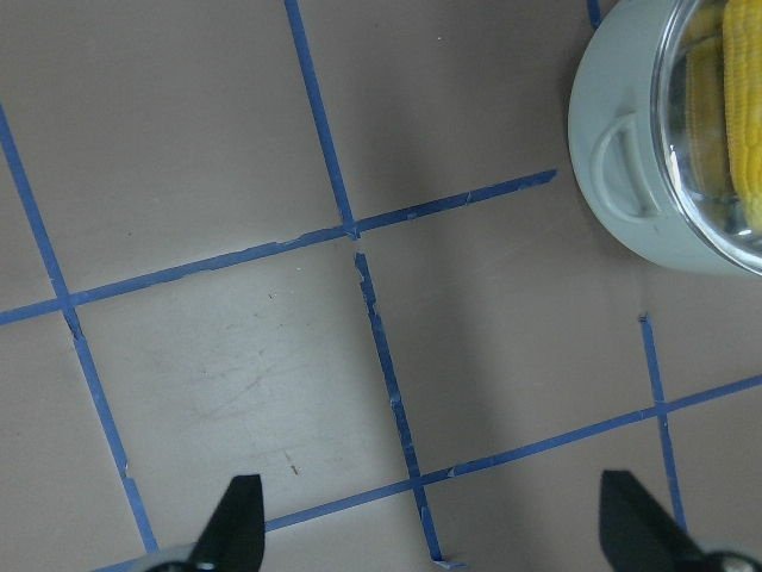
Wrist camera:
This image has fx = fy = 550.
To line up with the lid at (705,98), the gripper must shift right.
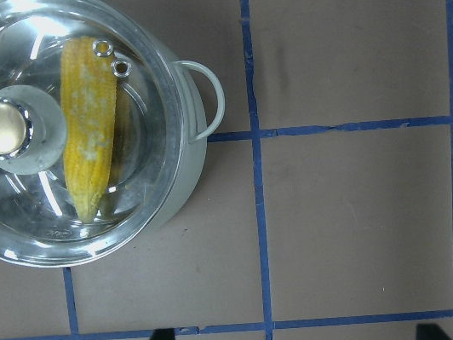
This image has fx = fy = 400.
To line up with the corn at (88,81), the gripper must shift left.
